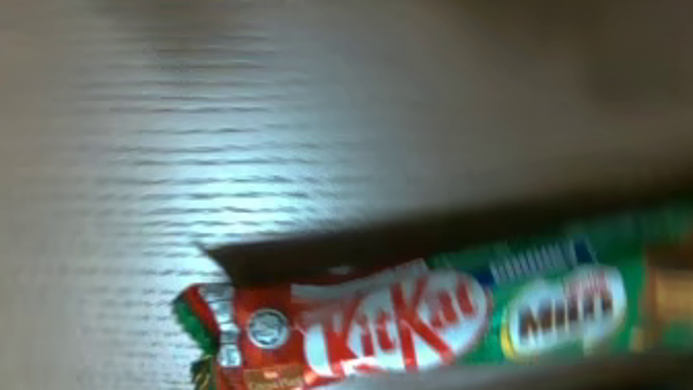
Using depth, how far is the point at column 298, row 248 from the point at column 388, row 27?
Approximately 5.8 centimetres.
How far does the camera sit from the point at column 298, row 248?
It's about 16.9 centimetres away.
Please tell me the depth of the point at column 157, row 281 as seen from the camera.
Somewhere near 17.3 centimetres.
How far does the camera sit from the point at column 399, row 23?
Approximately 14.8 centimetres.
